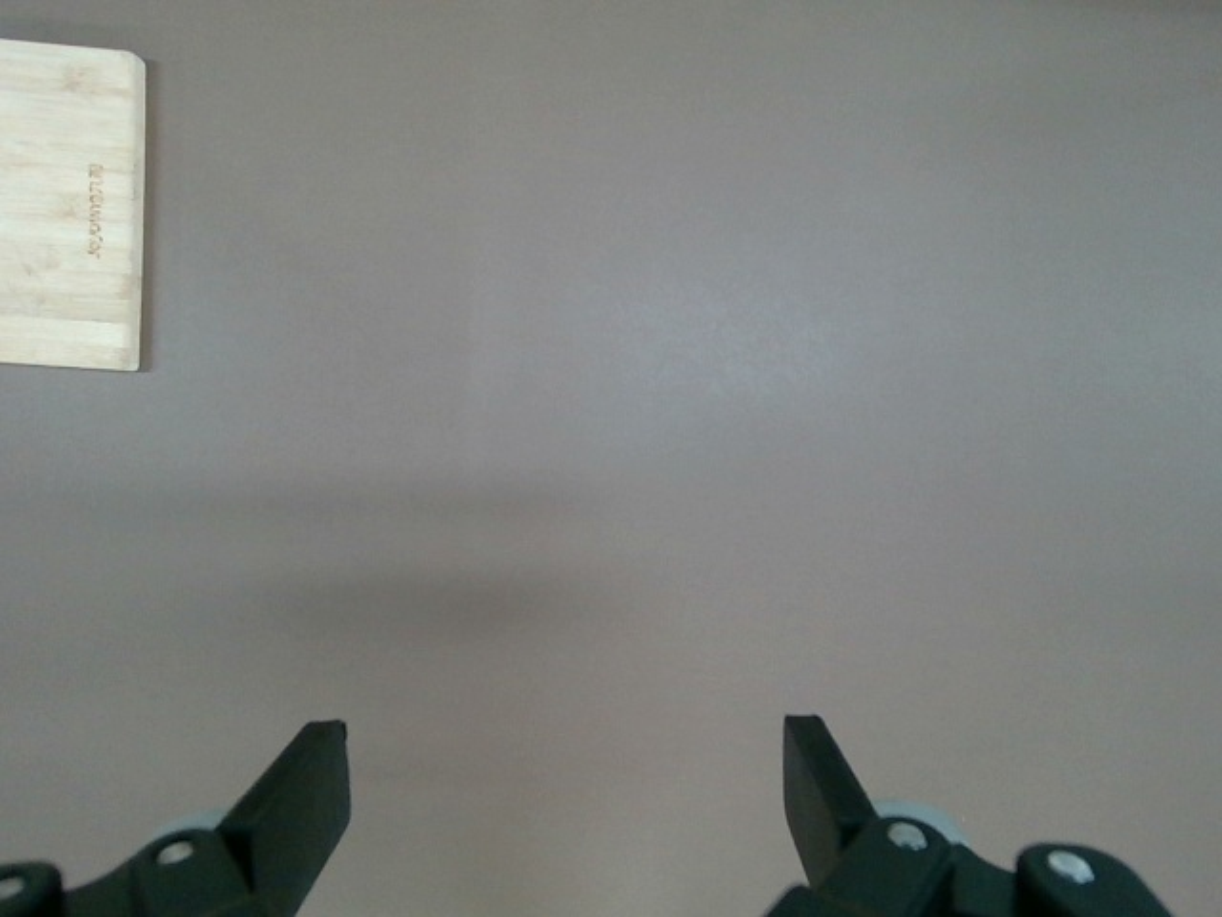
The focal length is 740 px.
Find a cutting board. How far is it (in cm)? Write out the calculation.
Location: (69, 100)
Endpoints: (72, 48), (72, 365)
Span in pixels = 365 - 48 = 317 px
True span ~ 23.8 cm
Distance from the camera = focal length * true span / span in pixels = 740 * 23.8 / 317 = 55.6 cm
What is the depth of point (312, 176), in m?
0.575
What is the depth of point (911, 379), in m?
0.597
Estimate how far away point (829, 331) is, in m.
0.592
